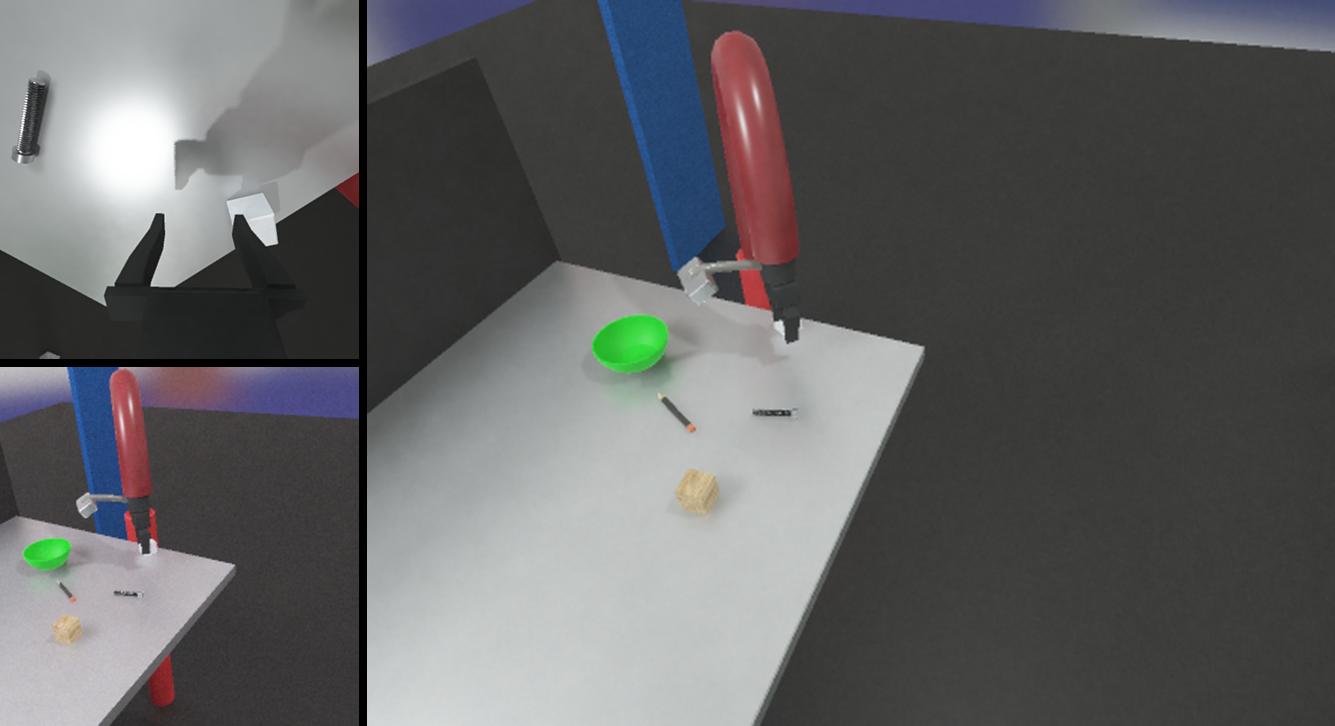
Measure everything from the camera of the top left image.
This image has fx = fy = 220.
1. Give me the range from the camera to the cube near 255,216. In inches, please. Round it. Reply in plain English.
I'd estimate 7 inches.
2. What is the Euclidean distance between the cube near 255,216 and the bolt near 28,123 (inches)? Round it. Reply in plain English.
Around 7 inches, point to point.
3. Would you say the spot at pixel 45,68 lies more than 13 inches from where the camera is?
No
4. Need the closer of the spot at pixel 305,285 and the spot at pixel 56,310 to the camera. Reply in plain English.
The spot at pixel 305,285 is closer.
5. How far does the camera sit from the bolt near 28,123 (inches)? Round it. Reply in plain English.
7 inches or so.
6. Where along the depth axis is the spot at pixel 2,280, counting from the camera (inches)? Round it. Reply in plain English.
That's 57 inches.
